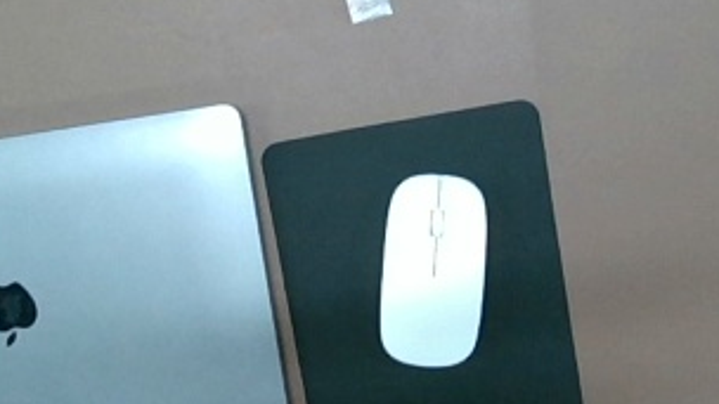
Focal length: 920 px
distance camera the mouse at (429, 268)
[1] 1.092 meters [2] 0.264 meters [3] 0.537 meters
3
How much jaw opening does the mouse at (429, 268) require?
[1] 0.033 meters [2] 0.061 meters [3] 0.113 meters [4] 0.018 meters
2
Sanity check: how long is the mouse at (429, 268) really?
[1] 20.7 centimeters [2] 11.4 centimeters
2
